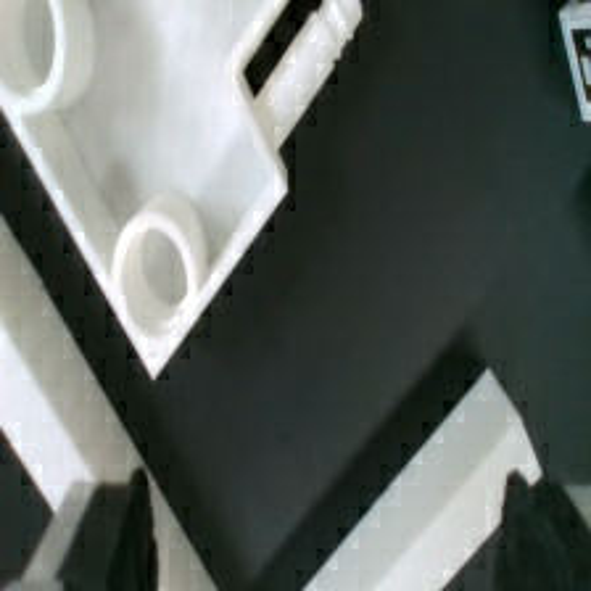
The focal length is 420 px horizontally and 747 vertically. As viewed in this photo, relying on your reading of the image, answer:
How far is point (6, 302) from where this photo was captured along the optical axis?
17.3 cm

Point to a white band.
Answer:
(431, 481)

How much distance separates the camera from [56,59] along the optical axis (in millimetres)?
152

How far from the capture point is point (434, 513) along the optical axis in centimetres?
19.1

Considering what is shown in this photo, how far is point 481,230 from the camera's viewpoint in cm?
19.7

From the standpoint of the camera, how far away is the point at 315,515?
0.719 ft

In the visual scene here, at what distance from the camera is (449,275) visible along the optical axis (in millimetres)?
200

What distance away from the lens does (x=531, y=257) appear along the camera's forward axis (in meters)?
0.200

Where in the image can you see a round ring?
[159,265]

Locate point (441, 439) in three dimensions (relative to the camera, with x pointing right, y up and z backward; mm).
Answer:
(71, -42, -208)

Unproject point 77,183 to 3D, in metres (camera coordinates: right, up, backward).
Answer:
(-0.091, 0.025, -0.172)

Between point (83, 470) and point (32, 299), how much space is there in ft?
0.162

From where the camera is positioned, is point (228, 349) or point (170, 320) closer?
point (170, 320)

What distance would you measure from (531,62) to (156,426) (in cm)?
19.9

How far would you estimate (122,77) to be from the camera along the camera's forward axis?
17.8 cm

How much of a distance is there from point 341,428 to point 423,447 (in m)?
0.043

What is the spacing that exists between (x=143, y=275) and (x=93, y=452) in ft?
0.155

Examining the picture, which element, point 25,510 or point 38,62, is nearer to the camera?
point 38,62
